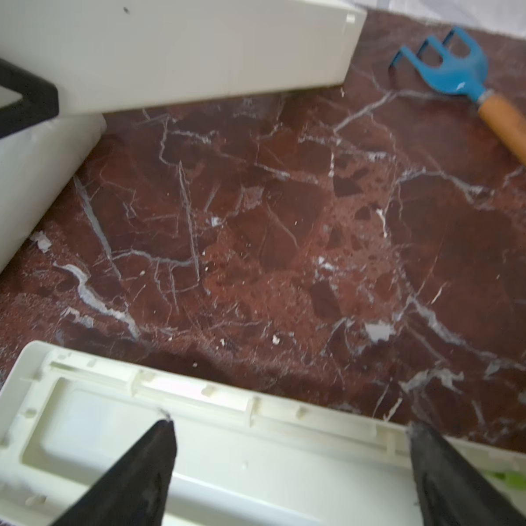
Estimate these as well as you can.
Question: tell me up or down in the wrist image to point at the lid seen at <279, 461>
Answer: Down

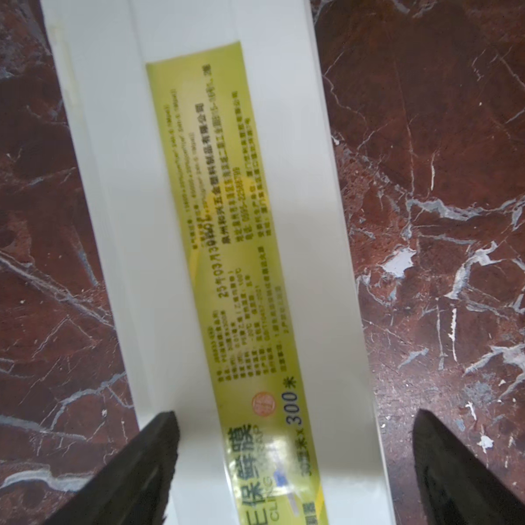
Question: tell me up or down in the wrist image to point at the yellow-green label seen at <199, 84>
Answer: Up

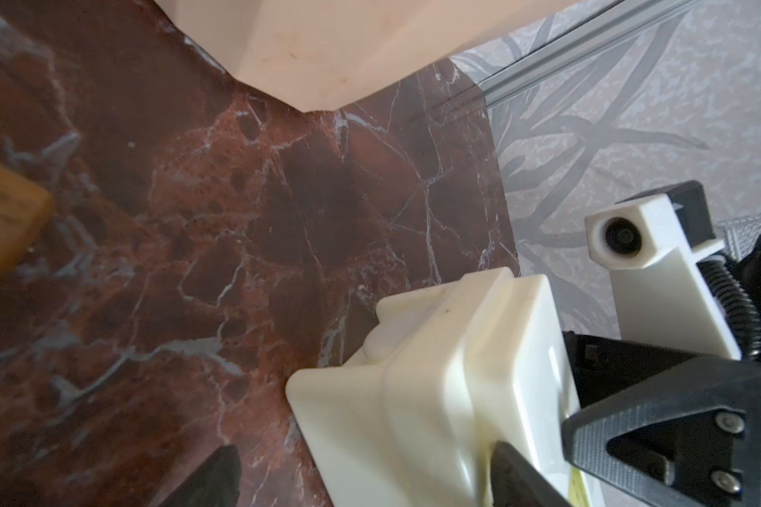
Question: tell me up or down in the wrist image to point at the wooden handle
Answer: Up

